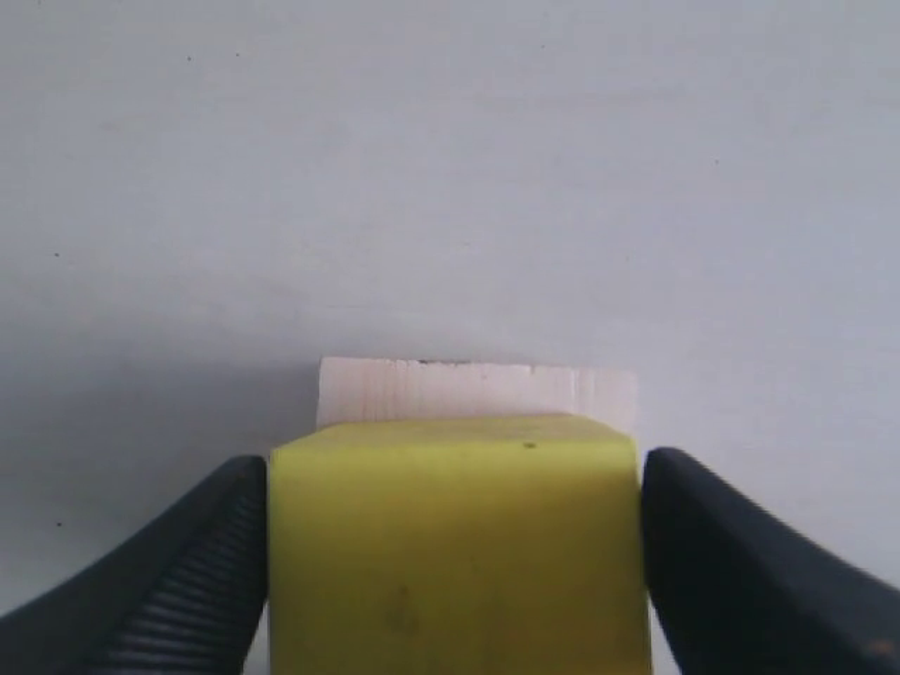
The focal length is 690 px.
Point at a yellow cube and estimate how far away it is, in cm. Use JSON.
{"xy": [445, 547], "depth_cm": 10.2}
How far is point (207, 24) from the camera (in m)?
0.274
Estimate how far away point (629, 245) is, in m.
0.255
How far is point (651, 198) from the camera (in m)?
0.256
